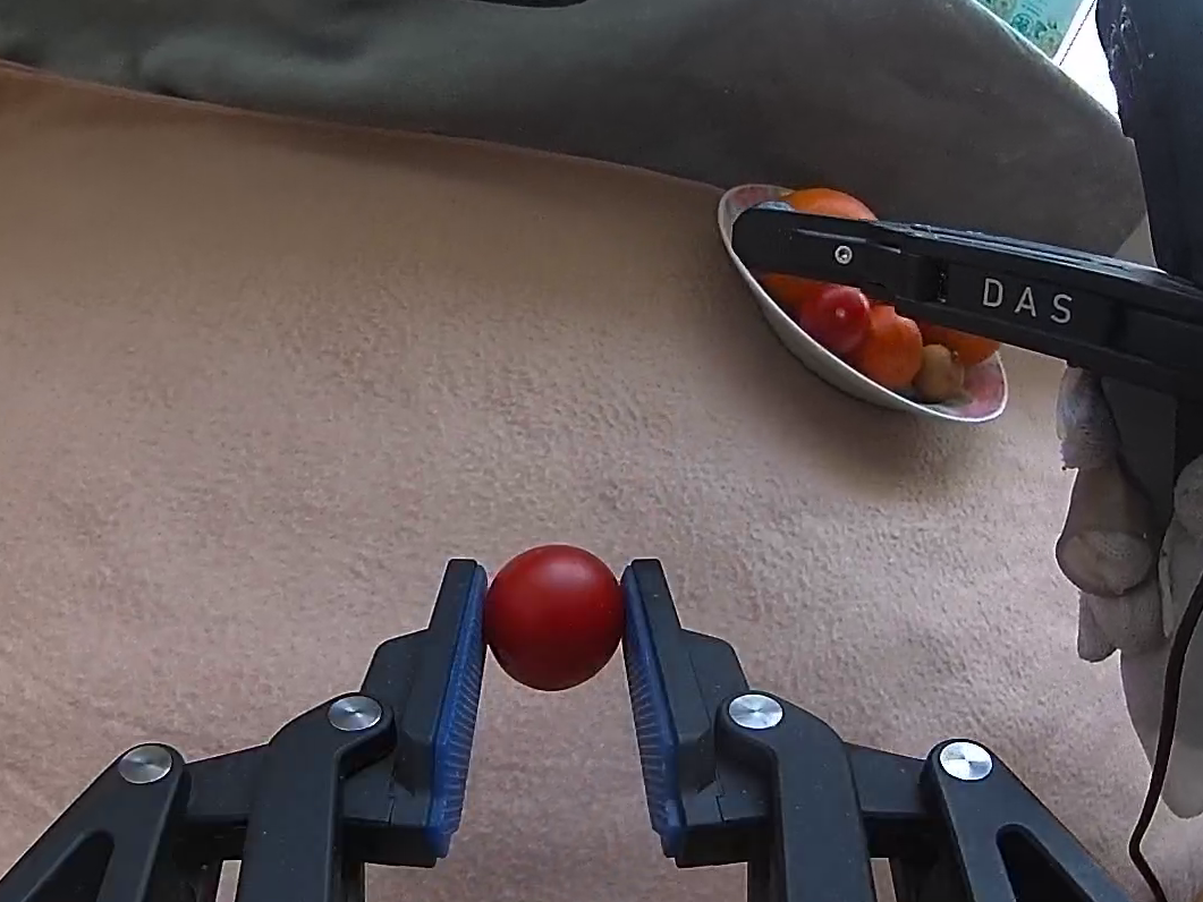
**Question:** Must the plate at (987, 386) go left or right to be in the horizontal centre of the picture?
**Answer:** Left

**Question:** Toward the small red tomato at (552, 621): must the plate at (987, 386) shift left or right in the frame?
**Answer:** Left

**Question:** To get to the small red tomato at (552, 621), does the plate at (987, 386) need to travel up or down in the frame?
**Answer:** Down

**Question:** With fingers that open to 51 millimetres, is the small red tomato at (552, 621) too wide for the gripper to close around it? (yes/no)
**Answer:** No

